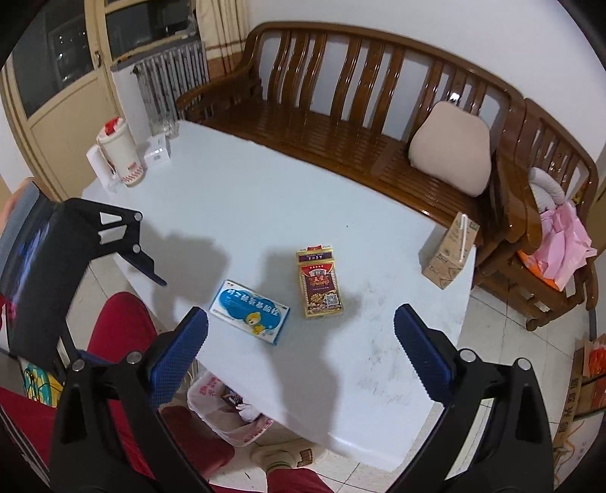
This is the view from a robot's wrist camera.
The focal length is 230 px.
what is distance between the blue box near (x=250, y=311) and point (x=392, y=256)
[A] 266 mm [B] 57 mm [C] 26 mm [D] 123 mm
A
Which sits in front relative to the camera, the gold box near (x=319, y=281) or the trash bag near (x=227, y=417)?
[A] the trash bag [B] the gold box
B
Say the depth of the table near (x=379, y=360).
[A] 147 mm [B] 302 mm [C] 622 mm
B
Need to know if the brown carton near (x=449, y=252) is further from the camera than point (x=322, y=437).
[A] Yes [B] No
A
